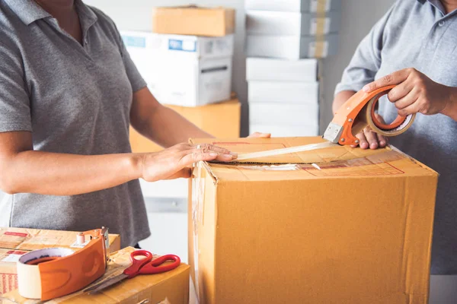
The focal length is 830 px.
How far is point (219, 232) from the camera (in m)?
1.393
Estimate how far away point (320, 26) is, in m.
3.030
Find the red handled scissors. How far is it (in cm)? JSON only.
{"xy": [139, 268], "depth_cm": 145.4}
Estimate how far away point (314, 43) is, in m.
3.028
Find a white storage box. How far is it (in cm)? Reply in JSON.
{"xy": [183, 66], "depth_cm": 303.2}
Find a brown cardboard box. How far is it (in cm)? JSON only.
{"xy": [202, 119], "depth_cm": 307.2}
